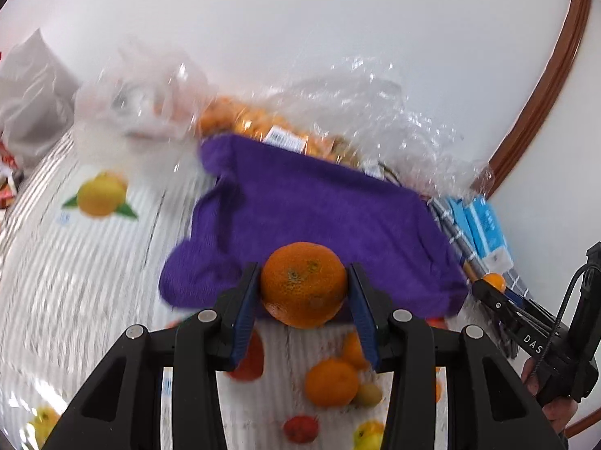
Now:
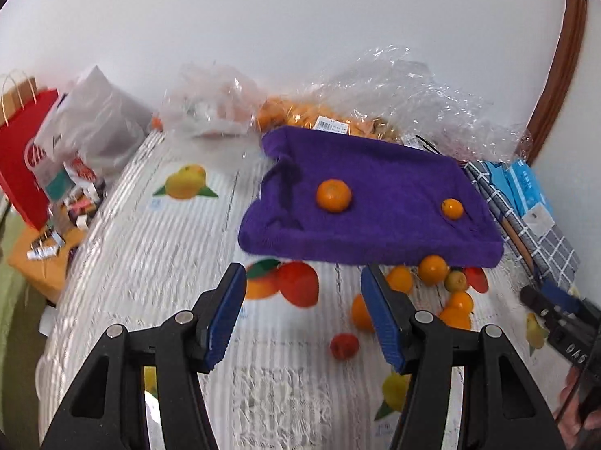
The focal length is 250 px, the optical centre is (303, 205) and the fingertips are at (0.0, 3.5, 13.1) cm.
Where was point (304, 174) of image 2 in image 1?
[248, 198]
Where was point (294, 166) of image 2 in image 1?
[237, 187]
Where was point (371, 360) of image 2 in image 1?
[331, 438]
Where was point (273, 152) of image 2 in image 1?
[213, 167]
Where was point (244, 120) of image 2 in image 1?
[183, 120]
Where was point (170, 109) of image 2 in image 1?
[95, 94]
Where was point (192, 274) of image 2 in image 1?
[102, 327]
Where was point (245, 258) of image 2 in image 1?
[168, 313]
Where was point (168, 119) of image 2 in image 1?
[89, 107]
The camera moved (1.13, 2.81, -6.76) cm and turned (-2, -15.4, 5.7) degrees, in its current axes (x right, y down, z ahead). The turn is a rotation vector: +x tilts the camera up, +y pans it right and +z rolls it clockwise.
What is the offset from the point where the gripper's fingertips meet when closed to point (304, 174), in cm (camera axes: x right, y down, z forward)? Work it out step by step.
Same point in image 1: (248, 198)
Lens distortion: small
Corrected for the turn = (248, 198) rotated by (2, 15.4, -5.7) degrees = (315, 192)
Shift in y = 192 - 174 = 18 px
Pixels from centre = 192 - 205 = -13 px
Depth = (focal length * move down - pixels from centre * move ahead) / shift = (250 * 2.81 - (-13) * (-6.76)) / 18 = (702.5 - 87.88) / 18 = 614.62 / 18 = 34.1 cm
Right of the camera = (x - centre x) * depth / focal length = (304 - 303) * 34.1 / 250 = 0.1 cm
Down from the camera = (y - centre y) * depth / focal length = (174 - 205) * 34.1 / 250 = -4.2 cm
Offset = (right, down, depth) - fingertips = (0.1, -4.2, 34.1) - (0.0, 3.5, 13.1) = (0.1, -7.7, 21.0) cm
Between the fingers? no
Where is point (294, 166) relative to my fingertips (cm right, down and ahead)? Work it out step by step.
Same point in image 1: (237, 187)
Lens distortion: small
Corrected for the turn = (237, 187) rotated by (2, 15.4, -5.7) degrees = (304, 182)
Shift in y = 182 - 166 = 16 px
Pixels from centre = 182 - 205 = -23 px
Depth = (focal length * move down - pixels from centre * move ahead) / shift = (250 * 2.81 - (-23) * (-6.76)) / 16 = (702.5 - 155.48) / 16 = 547.02 / 16 = 34.2 cm
Right of the camera = (x - centre x) * depth / focal length = (294 - 303) * 34.2 / 250 = -1.2 cm
Down from the camera = (y - centre y) * depth / focal length = (166 - 205) * 34.2 / 250 = -5.3 cm
Offset = (right, down, depth) - fingertips = (-1.2, -5.3, 34.2) - (0.0, 3.5, 13.1) = (-1.2, -8.8, 21.1) cm
Between the fingers? no
